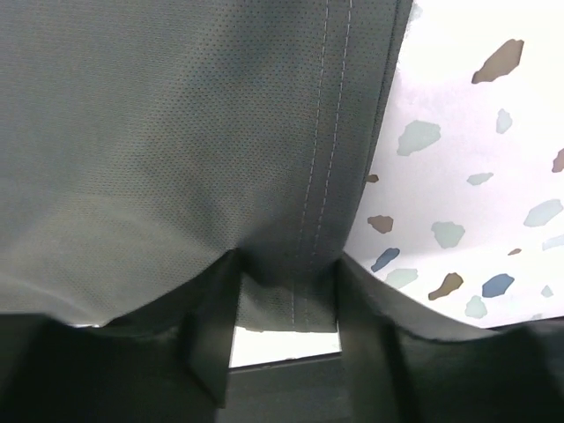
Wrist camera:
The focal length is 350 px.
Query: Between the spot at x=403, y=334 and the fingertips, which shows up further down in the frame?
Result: the spot at x=403, y=334
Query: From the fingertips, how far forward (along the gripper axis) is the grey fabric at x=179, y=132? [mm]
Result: 16
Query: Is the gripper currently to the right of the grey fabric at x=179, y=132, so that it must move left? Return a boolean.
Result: true
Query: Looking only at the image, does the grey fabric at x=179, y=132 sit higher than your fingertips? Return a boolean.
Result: true
